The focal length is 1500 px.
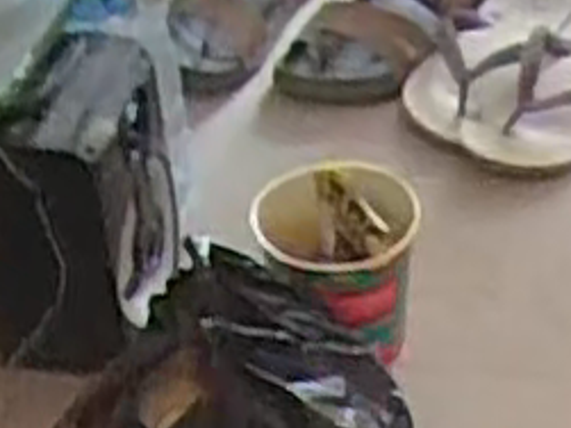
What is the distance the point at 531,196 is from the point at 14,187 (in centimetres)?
40.9

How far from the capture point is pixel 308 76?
1.247m

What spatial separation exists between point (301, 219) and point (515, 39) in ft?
1.138

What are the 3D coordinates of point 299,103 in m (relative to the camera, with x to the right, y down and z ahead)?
(0.012, -0.091, 1.248)

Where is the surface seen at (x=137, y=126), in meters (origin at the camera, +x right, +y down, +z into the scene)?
(-0.092, -0.055, 0.973)

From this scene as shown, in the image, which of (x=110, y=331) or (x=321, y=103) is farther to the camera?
(x=321, y=103)

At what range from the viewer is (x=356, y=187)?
101.0 cm

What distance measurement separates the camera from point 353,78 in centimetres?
123.1

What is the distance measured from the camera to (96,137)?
938mm

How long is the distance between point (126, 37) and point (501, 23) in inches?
15.51

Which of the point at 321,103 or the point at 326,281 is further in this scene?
the point at 321,103

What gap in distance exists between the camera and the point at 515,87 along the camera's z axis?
47.53 inches

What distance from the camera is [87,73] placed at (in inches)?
37.07

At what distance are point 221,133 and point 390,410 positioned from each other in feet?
1.269

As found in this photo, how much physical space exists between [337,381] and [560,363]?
0.206 m

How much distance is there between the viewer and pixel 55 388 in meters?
1.006

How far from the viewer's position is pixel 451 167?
117.3 cm

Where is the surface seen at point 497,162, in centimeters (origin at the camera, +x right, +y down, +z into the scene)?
(16.5, -4.0, 116.5)

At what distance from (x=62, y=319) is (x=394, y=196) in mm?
231

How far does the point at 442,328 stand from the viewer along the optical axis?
101.5 centimetres
